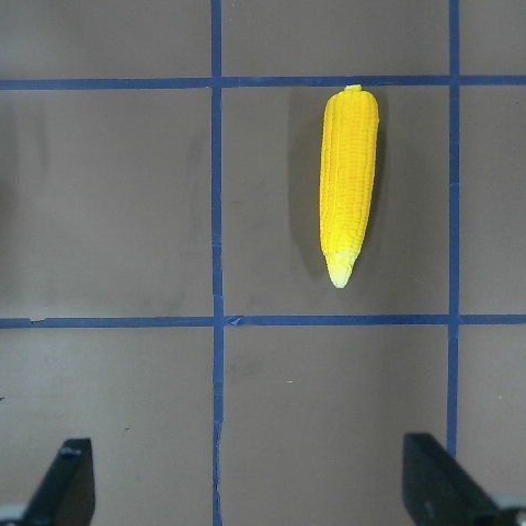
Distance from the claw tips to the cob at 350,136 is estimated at 36.6 centimeters.
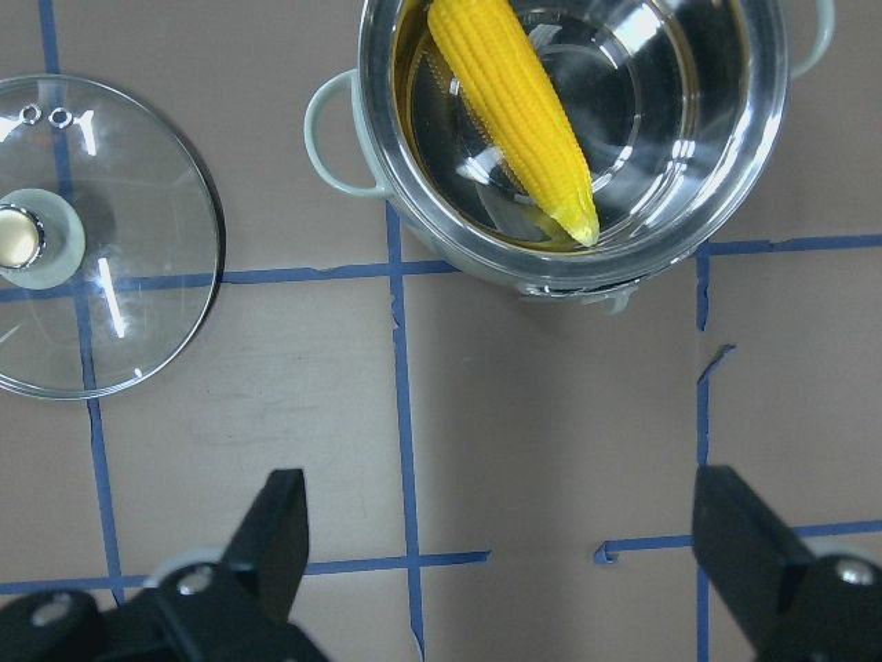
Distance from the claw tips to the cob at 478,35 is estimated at 31.7 centimeters.
